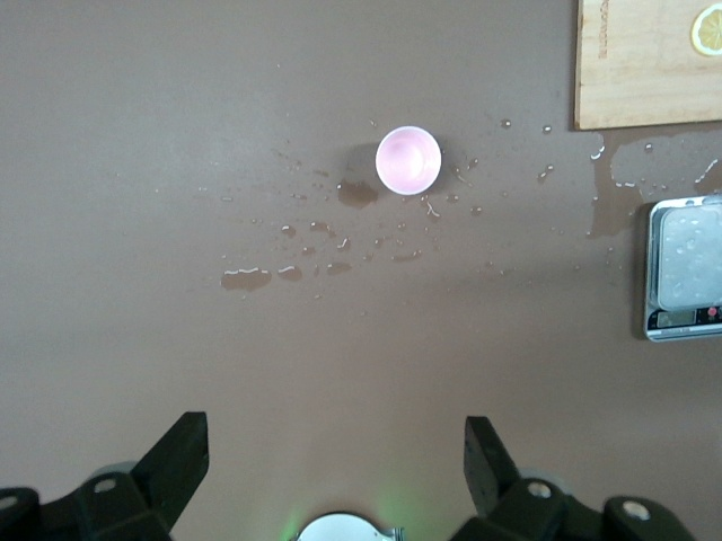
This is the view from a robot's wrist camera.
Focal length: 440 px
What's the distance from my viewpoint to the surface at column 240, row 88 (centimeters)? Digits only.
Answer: 56.8
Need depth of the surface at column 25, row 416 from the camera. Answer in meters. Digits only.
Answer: 0.678
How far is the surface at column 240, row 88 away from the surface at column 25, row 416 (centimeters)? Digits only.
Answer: 60.3
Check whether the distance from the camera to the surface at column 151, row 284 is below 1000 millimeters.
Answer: Yes
